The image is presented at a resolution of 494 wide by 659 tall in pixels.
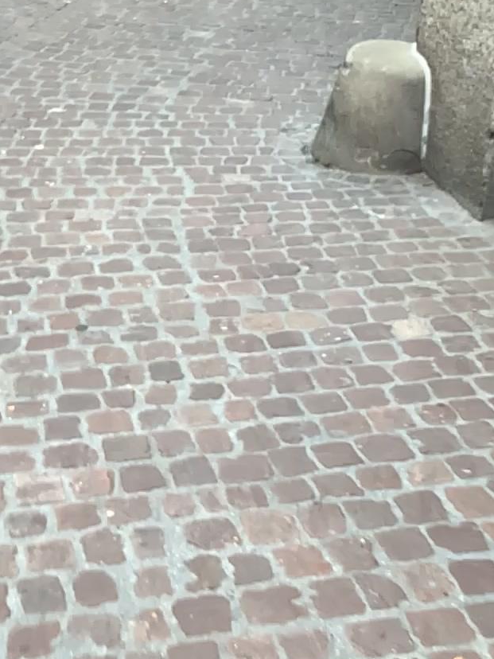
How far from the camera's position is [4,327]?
3.21 metres

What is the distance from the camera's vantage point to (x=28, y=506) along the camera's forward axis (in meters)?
2.53

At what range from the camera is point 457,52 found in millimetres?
4002

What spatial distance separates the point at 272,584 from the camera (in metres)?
2.34

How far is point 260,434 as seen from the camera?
2.80m

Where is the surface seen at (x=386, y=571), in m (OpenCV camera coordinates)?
(0.25, 0.43, 2.38)

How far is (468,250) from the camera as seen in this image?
3.71 m

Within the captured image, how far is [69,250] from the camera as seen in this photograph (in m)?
3.66

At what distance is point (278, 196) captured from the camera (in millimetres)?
4075

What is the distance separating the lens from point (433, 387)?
3000 mm
